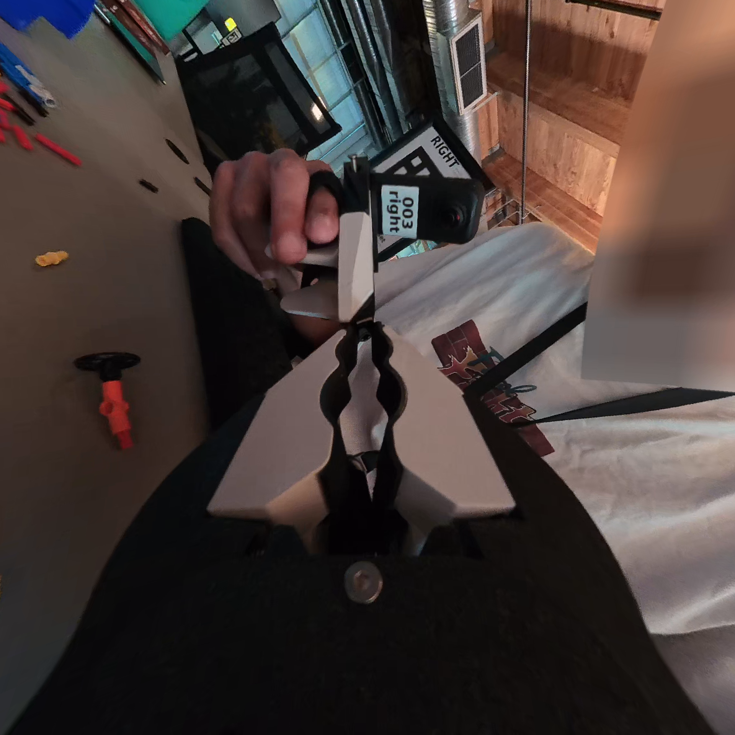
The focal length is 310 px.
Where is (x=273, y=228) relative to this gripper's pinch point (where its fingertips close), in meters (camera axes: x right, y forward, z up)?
(-0.049, 0.007, 0.058)

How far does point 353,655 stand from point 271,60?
4.967 ft

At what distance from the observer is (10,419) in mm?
111

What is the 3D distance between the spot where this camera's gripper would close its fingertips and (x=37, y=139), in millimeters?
262

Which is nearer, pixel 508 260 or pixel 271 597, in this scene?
pixel 271 597

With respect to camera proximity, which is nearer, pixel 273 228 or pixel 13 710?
pixel 13 710

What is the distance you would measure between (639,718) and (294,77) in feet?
4.828

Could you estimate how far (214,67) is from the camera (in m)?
1.027

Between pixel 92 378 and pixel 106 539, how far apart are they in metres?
0.074

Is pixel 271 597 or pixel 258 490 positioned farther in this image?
pixel 258 490

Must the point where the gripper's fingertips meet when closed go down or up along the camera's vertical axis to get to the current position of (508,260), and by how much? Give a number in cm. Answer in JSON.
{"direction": "up", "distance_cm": 9.9}

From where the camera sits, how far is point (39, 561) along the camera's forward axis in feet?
0.318

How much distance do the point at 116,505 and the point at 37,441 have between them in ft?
0.119

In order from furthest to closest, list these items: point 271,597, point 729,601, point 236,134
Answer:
point 236,134
point 729,601
point 271,597

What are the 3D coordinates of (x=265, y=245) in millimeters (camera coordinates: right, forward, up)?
(-68, 206, 81)

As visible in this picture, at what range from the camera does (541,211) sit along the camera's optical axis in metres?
3.813

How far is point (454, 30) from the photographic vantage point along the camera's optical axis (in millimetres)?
2812

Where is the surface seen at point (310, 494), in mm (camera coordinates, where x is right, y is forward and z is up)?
(-13, 68, -28)

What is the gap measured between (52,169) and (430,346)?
0.310 m

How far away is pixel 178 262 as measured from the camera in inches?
10.72

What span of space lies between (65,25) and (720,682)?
2.256 ft

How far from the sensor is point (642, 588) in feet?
0.697

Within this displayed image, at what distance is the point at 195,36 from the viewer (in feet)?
12.760

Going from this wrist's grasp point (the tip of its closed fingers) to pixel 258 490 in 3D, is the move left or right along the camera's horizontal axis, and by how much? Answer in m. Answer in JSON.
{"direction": "left", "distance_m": 0.024}

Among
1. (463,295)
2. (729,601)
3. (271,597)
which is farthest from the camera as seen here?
(463,295)

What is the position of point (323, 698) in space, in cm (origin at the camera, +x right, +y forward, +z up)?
(-0.6, 3.9, -4.2)

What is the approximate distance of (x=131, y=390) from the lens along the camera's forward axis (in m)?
0.159
